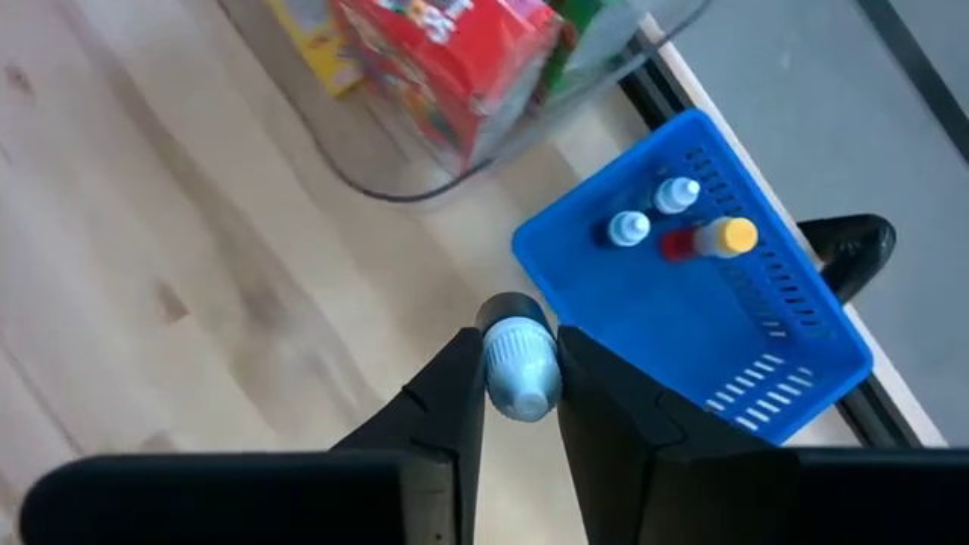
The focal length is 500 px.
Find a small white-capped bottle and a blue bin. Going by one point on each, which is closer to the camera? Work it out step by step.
Small white-capped bottle: at (520, 368), depth: about 9.1 cm
Blue bin: at (676, 212), depth: about 25.8 cm
Comparison: 9.1 < 25.8
Closer to the camera: small white-capped bottle
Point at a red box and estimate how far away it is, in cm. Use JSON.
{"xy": [447, 55], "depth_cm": 15.6}
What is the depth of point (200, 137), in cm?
27.2
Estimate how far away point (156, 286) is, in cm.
26.6
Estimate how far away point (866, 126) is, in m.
1.186
